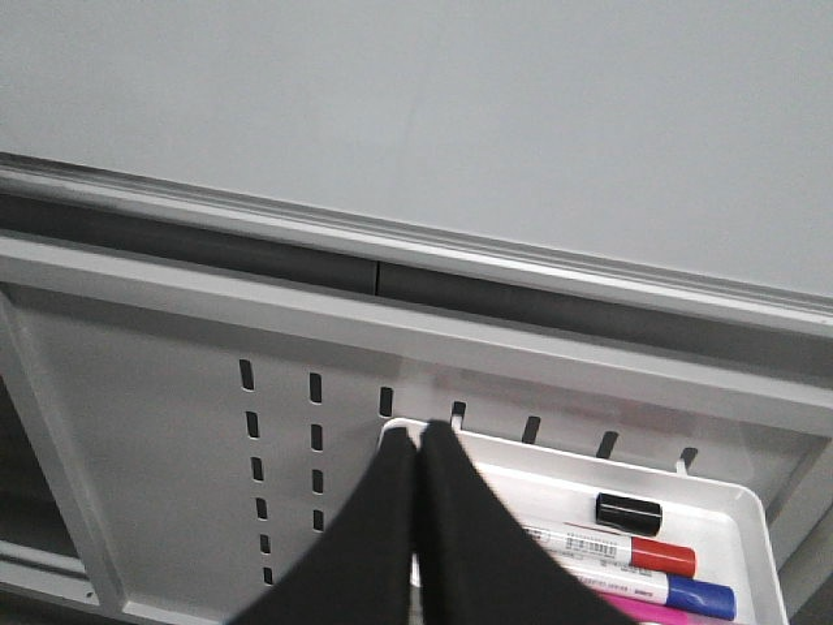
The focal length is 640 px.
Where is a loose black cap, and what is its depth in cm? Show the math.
Location: (631, 512)
Edge pixels: (625, 530), (631, 498)
Size in pixels = sqrt((631 - 625)^2 + (530 - 498)^2) = 33 px
True size: about 1.7 cm
Distance from the camera = focal length * true size / size in pixels = 640 * 1.7 / 33 = 33.0 cm
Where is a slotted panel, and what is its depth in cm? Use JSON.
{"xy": [158, 392], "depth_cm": 38.1}
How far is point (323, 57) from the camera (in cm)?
23.9
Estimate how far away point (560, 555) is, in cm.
31.7
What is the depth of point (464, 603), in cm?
6.3
